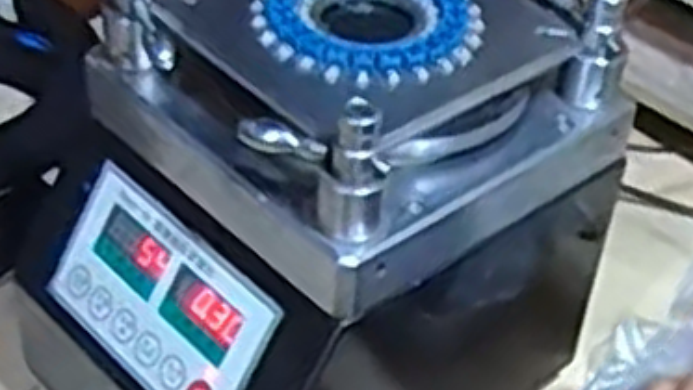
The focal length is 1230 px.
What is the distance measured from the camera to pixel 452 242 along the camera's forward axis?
61.4cm

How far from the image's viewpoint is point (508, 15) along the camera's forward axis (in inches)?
26.45

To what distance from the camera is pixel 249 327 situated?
2.032 ft

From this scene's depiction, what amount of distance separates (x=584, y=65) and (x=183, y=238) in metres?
0.233

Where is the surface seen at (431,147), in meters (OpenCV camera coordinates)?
(0.043, -0.024, 0.619)

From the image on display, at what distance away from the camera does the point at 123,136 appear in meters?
0.686

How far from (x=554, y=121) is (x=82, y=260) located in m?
0.271

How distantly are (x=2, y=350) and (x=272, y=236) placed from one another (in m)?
0.297

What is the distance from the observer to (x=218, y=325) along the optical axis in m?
0.634

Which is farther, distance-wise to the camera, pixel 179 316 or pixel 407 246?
pixel 179 316

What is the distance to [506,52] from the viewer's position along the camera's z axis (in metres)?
0.638

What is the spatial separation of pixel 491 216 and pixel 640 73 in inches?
24.65

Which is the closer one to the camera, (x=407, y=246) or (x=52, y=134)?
(x=407, y=246)

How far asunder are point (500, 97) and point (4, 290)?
406 millimetres

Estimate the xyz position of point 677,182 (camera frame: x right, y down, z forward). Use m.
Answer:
(0.275, -0.010, 1.016)

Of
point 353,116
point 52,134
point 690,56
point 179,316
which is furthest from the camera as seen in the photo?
point 690,56

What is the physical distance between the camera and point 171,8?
0.654 m

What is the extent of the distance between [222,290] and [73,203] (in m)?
0.134

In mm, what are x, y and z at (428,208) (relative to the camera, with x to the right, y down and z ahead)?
(40, 7, 592)

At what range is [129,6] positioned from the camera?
2.124 feet

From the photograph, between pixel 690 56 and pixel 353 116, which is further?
pixel 690 56

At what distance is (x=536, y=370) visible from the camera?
2.784 ft

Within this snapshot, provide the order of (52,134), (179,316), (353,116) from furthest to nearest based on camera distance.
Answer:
(52,134) → (179,316) → (353,116)
